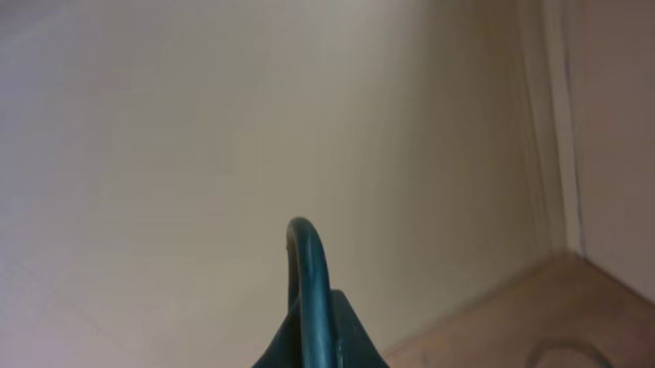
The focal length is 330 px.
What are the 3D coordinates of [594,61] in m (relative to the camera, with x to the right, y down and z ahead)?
(0.330, -0.149, 0.402)

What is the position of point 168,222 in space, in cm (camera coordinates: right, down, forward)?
(-21.3, 5.3, 45.3)

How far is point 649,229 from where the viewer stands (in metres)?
0.463

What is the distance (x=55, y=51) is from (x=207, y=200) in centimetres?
23.1

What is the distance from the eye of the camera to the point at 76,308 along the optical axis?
1.553ft

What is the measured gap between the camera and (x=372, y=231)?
53.8 cm

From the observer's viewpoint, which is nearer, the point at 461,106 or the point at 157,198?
the point at 157,198

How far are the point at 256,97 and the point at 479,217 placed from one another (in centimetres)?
42.5

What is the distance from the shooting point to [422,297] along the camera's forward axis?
630mm

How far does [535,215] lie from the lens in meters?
0.606

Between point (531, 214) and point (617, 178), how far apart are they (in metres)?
0.156

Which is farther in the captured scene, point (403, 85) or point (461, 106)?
point (461, 106)

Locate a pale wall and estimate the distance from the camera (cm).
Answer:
[205, 122], 41.1 cm

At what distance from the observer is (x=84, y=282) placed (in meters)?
0.460

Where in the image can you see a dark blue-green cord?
(306, 250)

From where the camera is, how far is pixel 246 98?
1.348 feet

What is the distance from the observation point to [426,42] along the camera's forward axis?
43.1cm

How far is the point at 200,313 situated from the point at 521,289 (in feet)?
1.966
